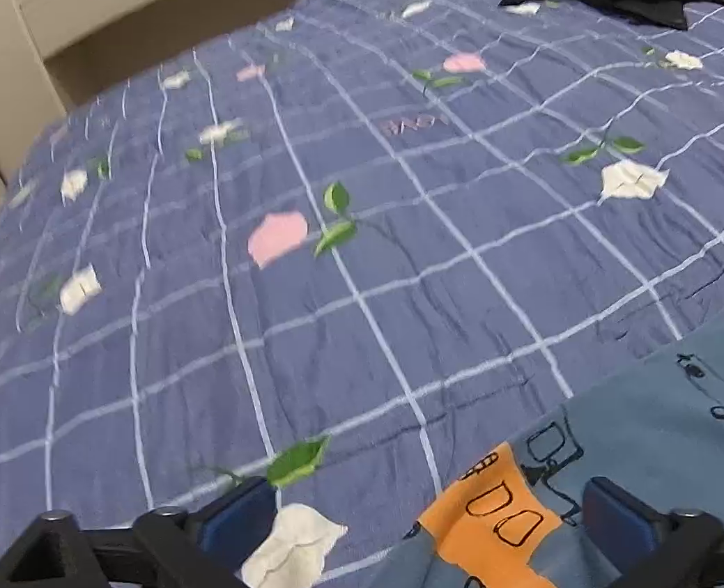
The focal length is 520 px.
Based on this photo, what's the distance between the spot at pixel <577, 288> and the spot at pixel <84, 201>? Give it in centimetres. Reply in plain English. ~48.1 cm
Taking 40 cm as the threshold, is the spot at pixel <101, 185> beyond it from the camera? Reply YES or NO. YES
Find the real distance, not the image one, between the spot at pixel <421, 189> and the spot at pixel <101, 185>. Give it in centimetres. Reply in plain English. It's about 36.6 cm.
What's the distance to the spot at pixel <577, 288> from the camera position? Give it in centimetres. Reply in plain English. Close to 24.5 cm.
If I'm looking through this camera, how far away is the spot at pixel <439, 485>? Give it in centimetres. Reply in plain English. Roughly 18.6 cm.
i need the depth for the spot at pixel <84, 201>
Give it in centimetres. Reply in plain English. Around 49.1 cm.
